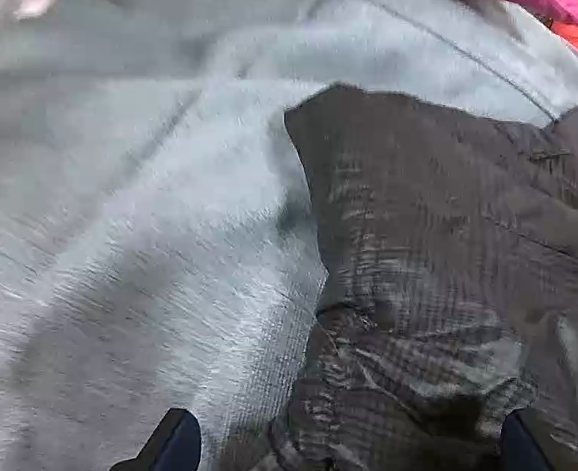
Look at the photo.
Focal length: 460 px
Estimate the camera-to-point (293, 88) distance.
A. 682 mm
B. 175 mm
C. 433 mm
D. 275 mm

D. 275 mm

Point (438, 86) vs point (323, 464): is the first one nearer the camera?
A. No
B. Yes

A. No

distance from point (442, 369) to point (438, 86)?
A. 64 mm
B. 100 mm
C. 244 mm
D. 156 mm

C. 244 mm

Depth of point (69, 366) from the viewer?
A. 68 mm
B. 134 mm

B. 134 mm

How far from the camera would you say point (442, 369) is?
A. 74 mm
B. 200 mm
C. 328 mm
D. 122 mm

D. 122 mm

